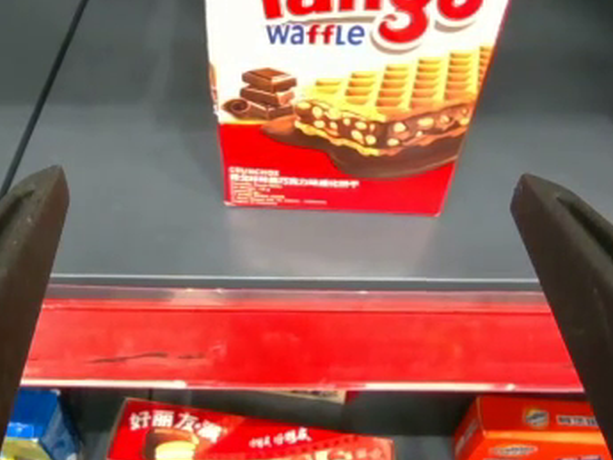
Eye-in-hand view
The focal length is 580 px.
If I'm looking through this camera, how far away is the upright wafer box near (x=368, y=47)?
19.8cm

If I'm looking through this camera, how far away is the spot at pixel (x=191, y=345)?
23.2cm

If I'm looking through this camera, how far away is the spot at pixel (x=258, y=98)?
21.4cm

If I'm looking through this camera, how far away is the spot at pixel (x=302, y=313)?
23.2cm

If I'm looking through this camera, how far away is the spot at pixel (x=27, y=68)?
32.0cm

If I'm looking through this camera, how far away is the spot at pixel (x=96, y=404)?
59.7cm

